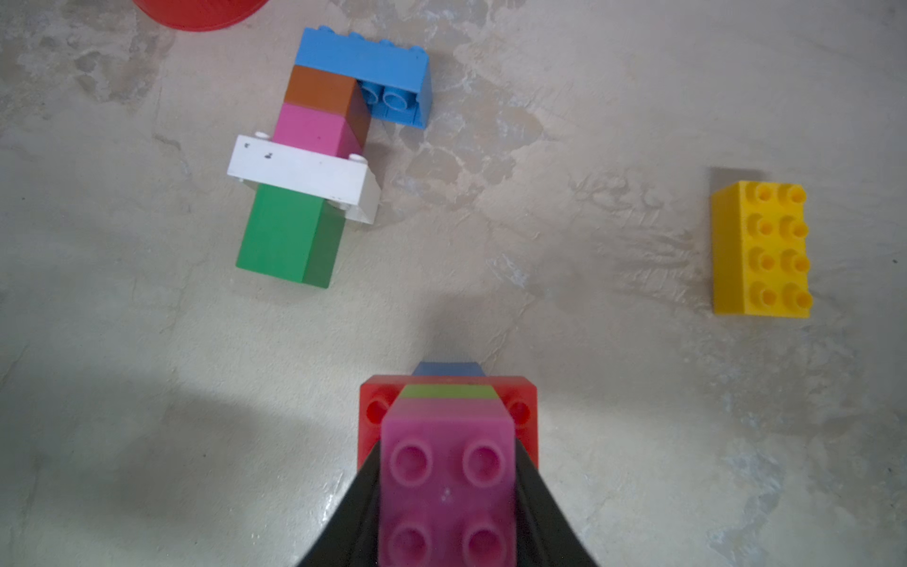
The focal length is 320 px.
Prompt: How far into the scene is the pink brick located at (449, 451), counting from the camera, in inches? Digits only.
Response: 2.7

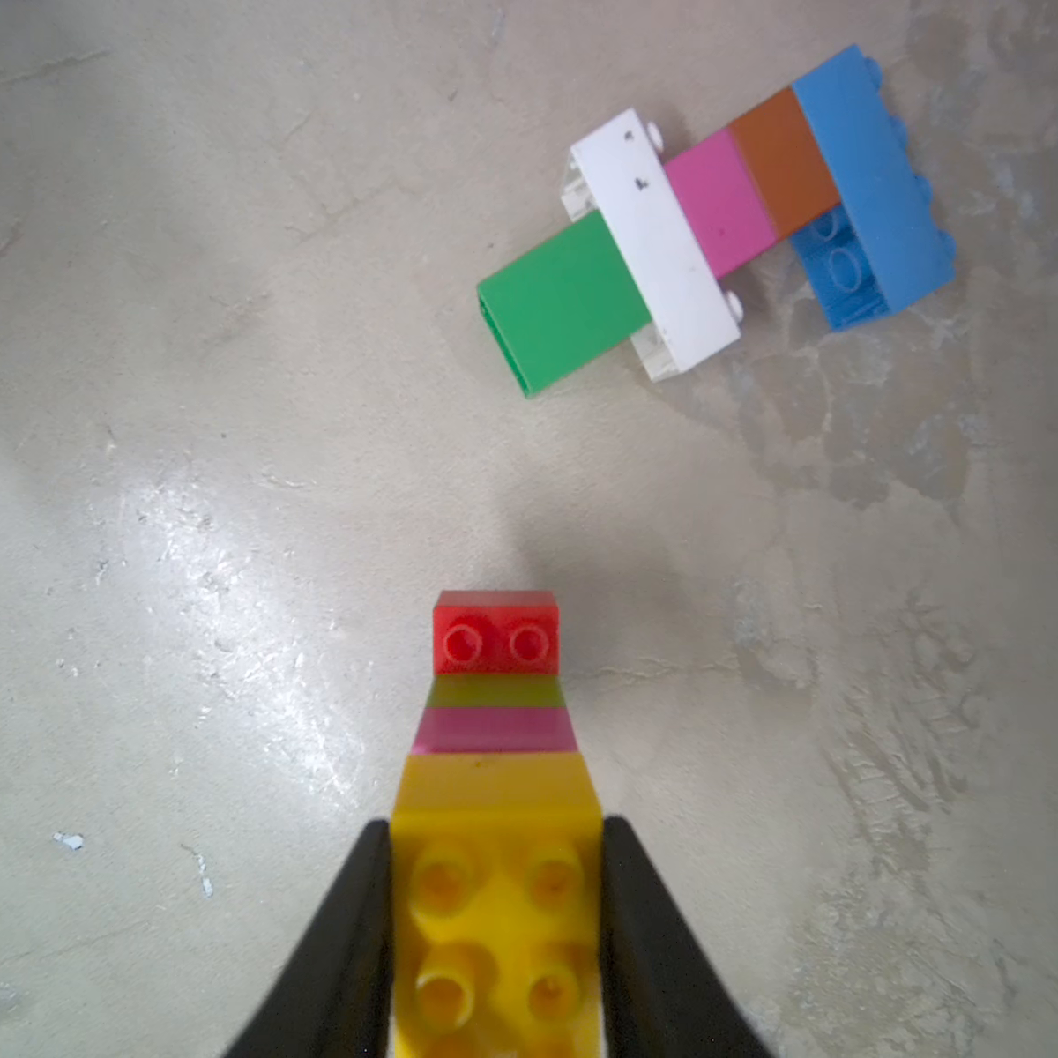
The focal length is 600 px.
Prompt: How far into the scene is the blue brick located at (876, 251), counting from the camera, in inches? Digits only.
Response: 6.5

